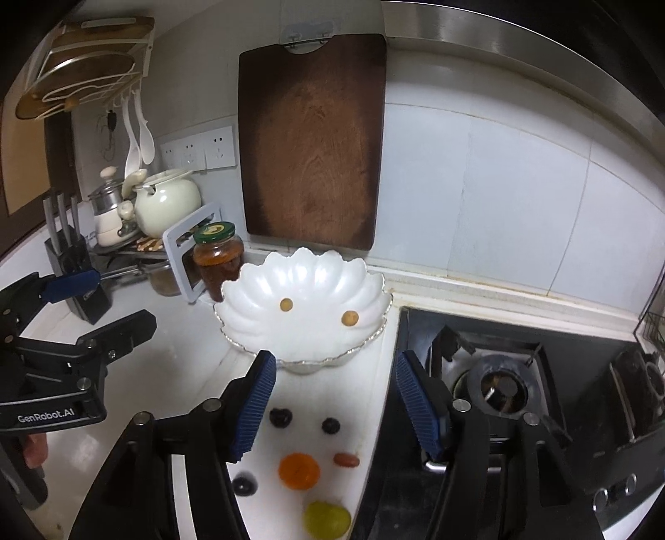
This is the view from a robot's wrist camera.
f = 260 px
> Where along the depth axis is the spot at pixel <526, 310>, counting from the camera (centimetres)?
About 44.3 centimetres.
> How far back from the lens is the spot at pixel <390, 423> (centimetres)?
About 28.7 centimetres.
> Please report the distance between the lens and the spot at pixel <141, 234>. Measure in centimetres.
About 47.2 centimetres.
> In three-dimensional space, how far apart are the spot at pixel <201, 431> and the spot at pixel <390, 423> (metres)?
About 0.284 metres.
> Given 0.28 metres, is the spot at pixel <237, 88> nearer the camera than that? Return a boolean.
False
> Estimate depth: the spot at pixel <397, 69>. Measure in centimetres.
About 29.2 centimetres.
